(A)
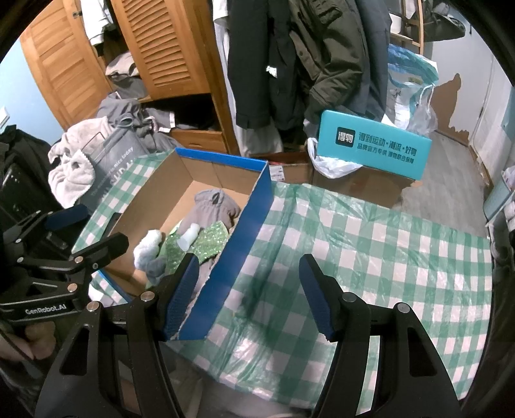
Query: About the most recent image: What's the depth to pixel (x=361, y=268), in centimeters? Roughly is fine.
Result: 31 centimetres
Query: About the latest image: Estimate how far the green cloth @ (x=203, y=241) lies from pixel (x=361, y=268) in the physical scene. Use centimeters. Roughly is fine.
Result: 28 centimetres
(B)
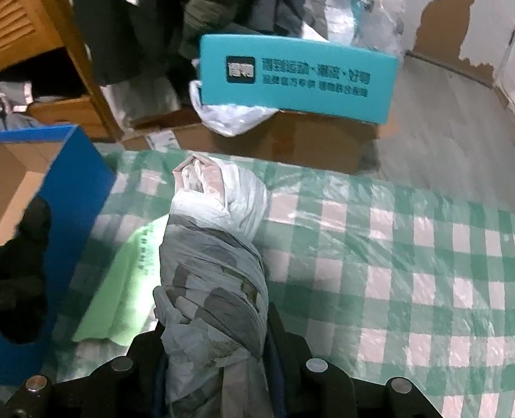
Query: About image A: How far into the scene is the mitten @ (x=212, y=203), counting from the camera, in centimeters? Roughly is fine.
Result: 36 centimetres
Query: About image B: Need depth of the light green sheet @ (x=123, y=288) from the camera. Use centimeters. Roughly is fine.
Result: 27 centimetres
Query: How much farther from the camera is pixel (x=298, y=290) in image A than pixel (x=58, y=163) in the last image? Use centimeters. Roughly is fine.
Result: 5 centimetres
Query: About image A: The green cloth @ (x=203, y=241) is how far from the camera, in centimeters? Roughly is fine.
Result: 30 centimetres
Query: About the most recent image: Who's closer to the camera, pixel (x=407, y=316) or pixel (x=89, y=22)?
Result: Pixel (x=407, y=316)
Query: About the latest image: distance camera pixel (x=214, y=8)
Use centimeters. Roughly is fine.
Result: 39 centimetres
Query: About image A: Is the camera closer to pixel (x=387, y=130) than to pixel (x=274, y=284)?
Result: No
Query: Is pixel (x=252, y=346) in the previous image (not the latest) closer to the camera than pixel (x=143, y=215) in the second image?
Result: Yes
